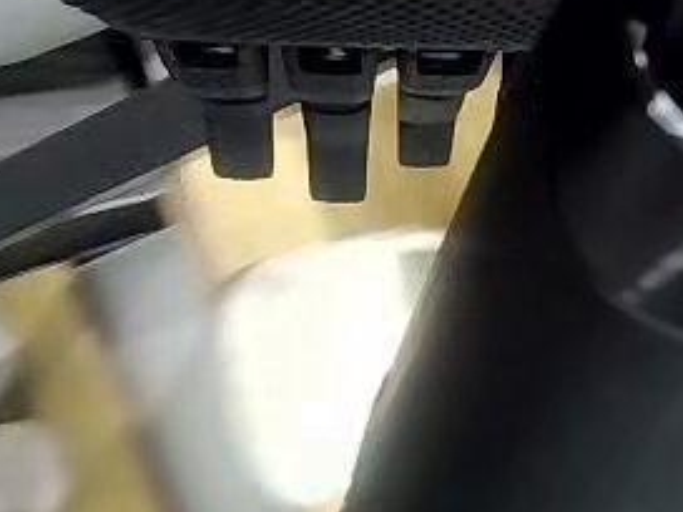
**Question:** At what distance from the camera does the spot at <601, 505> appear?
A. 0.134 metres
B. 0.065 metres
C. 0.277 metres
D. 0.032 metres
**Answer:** B

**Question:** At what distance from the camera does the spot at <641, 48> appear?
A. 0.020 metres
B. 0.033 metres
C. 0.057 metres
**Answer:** C

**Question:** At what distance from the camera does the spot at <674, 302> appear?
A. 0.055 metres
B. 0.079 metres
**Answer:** A

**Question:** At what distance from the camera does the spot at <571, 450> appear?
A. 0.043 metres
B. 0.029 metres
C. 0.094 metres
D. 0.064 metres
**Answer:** D

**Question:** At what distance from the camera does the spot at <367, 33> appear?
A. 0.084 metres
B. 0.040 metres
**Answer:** A

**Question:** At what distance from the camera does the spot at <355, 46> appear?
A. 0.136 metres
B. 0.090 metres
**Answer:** B

